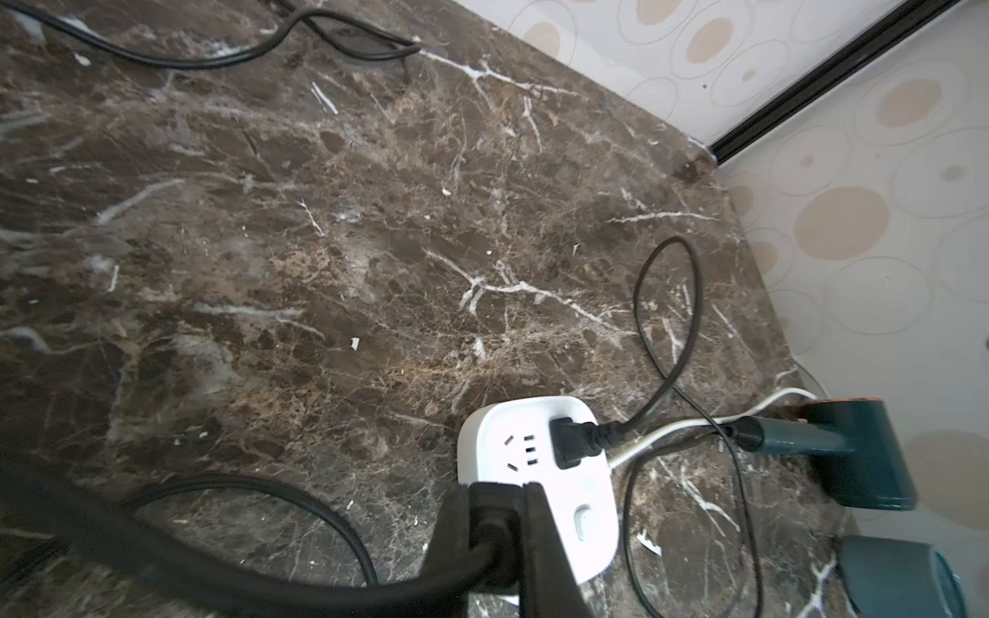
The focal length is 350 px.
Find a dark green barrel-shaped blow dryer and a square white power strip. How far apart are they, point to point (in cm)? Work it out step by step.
Dark green barrel-shaped blow dryer: pixel (856, 455), depth ~ 39.4 cm
Square white power strip: pixel (514, 443), depth ~ 20.1 cm
Difference in the image plane ~ 41.4 cm
Depth difference = 39.4 - 20.1 = 19.3 cm
Distance = sqrt(difference in the image plane**2 + depth difference**2) = sqrt(41.4**2 + 19.3**2) = 45.7 cm
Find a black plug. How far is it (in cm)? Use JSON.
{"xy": [495, 516], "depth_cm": 7.9}
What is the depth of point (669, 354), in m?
0.358
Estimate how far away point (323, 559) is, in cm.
16.5
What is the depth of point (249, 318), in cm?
18.2
